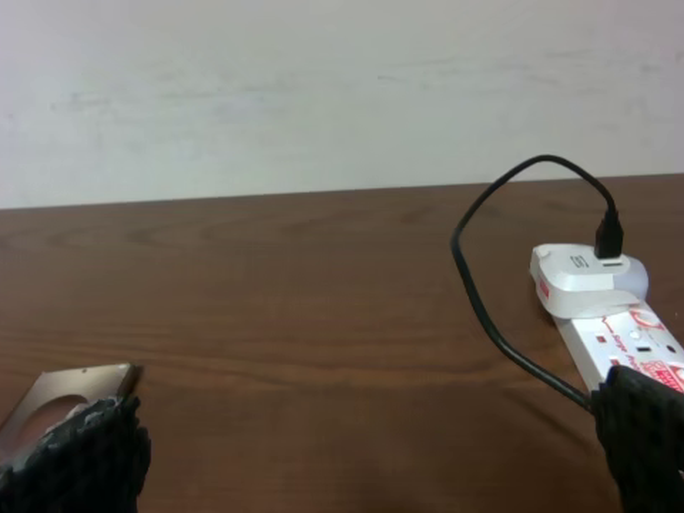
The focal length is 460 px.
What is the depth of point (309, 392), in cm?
31.9
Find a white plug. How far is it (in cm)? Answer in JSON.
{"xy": [587, 287], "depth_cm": 31.3}
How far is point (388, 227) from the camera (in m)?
0.52
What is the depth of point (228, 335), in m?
0.38
